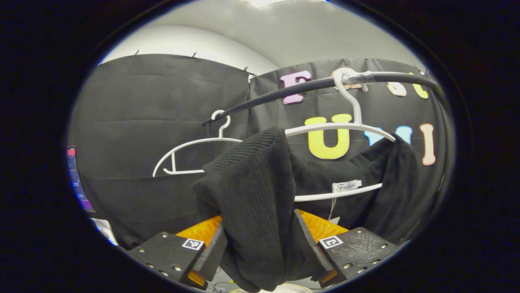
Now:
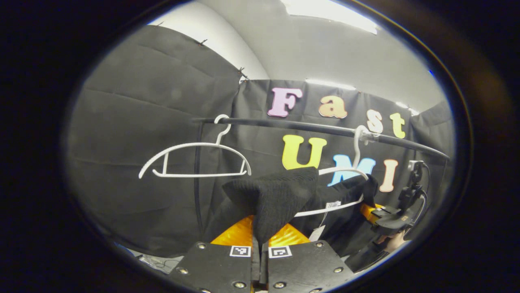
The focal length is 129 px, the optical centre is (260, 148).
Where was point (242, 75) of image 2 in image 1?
[249, 74]
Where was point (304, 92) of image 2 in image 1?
[312, 72]
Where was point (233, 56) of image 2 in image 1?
[233, 60]
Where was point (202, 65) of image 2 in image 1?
[203, 75]
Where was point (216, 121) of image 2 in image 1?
[213, 117]
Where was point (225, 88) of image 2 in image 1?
[235, 89]
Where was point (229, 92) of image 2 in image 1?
[241, 93]
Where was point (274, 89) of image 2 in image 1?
[282, 78]
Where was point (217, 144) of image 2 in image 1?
[221, 137]
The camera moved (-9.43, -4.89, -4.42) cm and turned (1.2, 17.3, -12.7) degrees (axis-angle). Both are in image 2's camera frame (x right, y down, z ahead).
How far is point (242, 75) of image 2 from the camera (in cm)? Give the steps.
Same point in image 1: (249, 74)
Lens distortion: too large to triangulate
Estimated depth ≈ 129.8 cm
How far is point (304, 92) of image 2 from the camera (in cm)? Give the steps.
Same point in image 1: (312, 72)
Lens distortion: too large to triangulate
Estimated depth ≈ 100.6 cm
